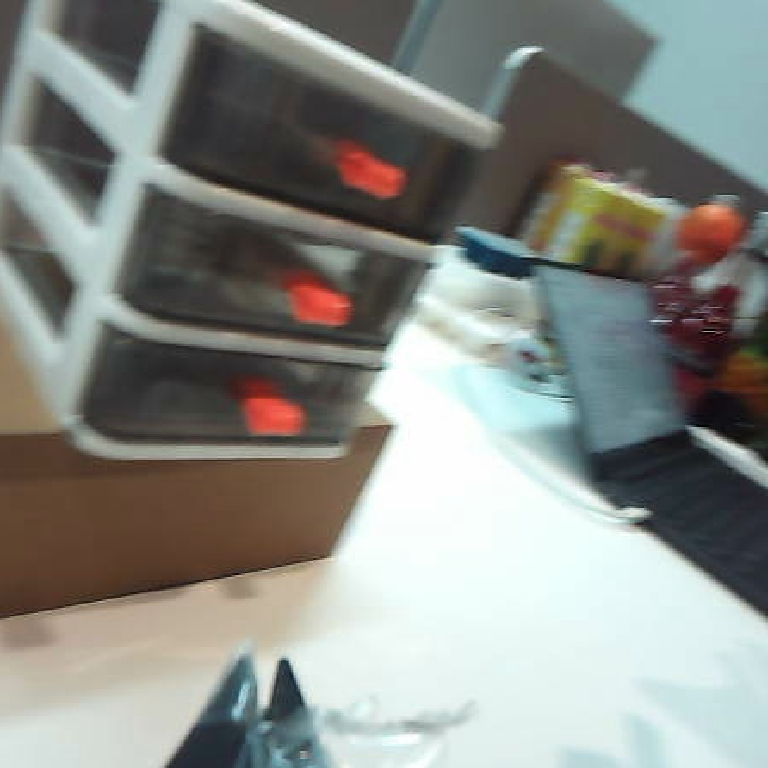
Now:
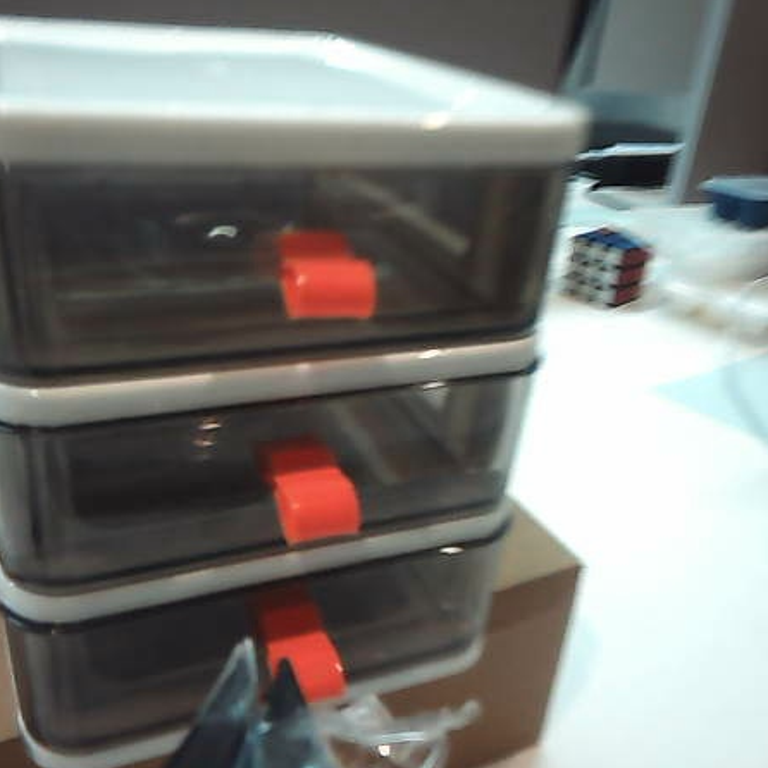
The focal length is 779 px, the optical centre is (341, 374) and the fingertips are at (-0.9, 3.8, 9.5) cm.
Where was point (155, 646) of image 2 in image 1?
[184, 379]
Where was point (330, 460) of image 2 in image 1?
[320, 285]
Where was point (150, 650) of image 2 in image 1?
[181, 381]
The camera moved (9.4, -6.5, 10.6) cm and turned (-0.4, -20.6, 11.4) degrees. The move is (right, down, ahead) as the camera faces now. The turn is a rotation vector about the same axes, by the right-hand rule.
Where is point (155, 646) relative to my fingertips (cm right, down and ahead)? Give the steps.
In image 1: (184, 379)
Lens distortion: small
With the camera's turn undone = (184, 379) rotated by (0.4, 20.6, -11.4) degrees = (469, 376)
Disparity in x = 469 − 155 = 314 px
Pixels from centre = 469 − 341 = 128 px
Depth = (focal length × move right − pixels from centre × move ahead) / disparity = (779 × 9.4 − 128 × 10.6) / 314 = (7322.6 − 1356.8) / 314 = 5965.8 / 314 = 19.0 cm
Right of the camera = (x − centre x) × depth / focal length = (155 − 341) × 19.0 / 779 = -4.5 cm
Down from the camera = (y − centre y) × depth / focal length = (646 − 374) × 19.0 / 779 = 6.6 cm
From the fingertips = (right, down, depth) − fingertips = (-4.5, 6.6, 19.0) − (-0.9, 3.8, 9.5) = (-3.6, 2.8, 9.5) cm
Between the fingers? no
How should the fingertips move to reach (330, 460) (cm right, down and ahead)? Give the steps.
In image 1: (320, 285)
Lens distortion: small
With the camera's turn undone = (320, 285) rotated by (0.4, 20.6, -11.4) degrees = (589, 252)
Disparity in x = 589 − 330 = 259 px
Pixels from centre = 589 − 341 = 248 px
Depth = (focal length × move right − pixels from centre × move ahead) / disparity = (779 × 9.4 − 248 × 10.6) / 259 = (7322.6 − 2628.8) / 259 = 4693.8 / 259 = 18.1 cm
Right of the camera = (x − centre x) × depth / focal length = (330 − 341) × 18.1 / 779 = -0.3 cm
Down from the camera = (y − centre y) × depth / focal length = (460 − 374) × 18.1 / 779 = 2.0 cm
From the fingertips = (right, down, depth) − fingertips = (-0.3, 2.0, 18.1) − (-0.9, 3.8, 9.5) = (0.6, -1.8, 8.6) cm
Between the fingers? no
